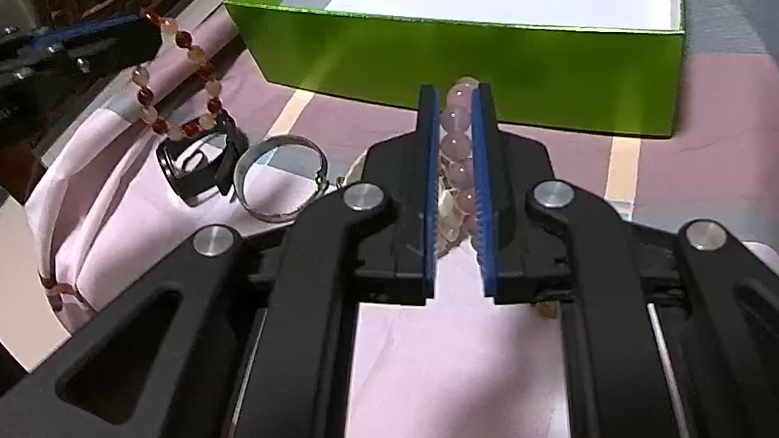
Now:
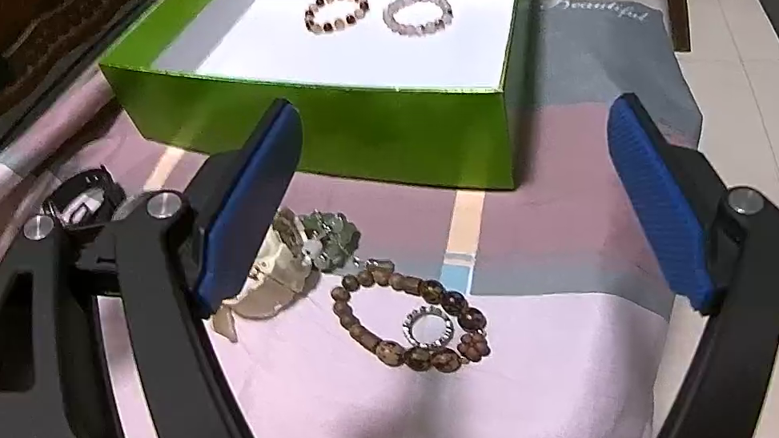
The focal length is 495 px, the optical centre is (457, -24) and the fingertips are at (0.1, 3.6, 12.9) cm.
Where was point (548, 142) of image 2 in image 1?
[698, 89]
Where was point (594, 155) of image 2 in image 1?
[742, 103]
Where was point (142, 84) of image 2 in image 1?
[269, 22]
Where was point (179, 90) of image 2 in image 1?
[309, 29]
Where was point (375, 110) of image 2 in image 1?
[528, 48]
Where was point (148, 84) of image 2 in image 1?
[275, 22]
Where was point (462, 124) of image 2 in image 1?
[624, 66]
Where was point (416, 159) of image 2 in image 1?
[568, 102]
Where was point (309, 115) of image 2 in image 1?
[450, 53]
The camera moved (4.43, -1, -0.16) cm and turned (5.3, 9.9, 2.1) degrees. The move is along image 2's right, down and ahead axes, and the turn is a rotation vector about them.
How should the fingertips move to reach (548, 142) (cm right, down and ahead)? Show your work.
Same point in image 1: (698, 89)
Lens distortion: too large to triangulate
Depth by eye: about 26.9 cm
Right of the camera: about 5.2 cm
Down from the camera: about 9.5 cm
From the fingertips = (right, down, depth) - fingertips = (5.2, 9.5, 26.9) - (0.1, 3.6, 12.9) = (5.1, 5.9, 14.0) cm
Between the fingers? no
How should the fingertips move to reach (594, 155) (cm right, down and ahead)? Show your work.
Same point in image 1: (742, 103)
Lens distortion: too large to triangulate
Depth by eye: about 25.4 cm
Right of the camera: about 7.6 cm
Down from the camera: about 9.9 cm
From the fingertips = (right, down, depth) - fingertips = (7.6, 9.9, 25.4) - (0.1, 3.6, 12.9) = (7.5, 6.3, 12.5) cm
Between the fingers? no
